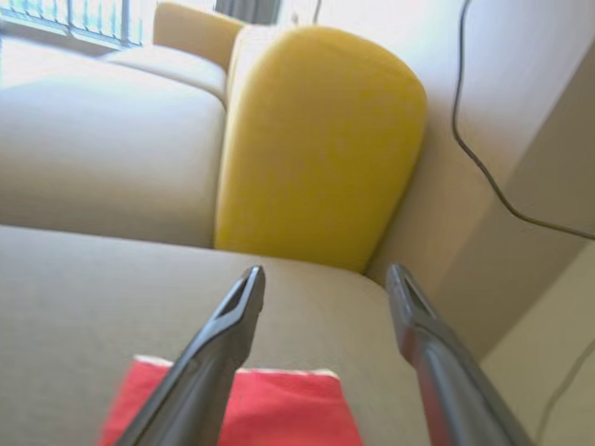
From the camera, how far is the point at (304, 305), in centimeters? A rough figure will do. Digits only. 38
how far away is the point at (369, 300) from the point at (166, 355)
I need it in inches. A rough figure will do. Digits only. 11
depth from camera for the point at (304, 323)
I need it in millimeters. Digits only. 351
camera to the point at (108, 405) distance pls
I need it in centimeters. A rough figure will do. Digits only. 22
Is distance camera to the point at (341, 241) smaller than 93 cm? Yes
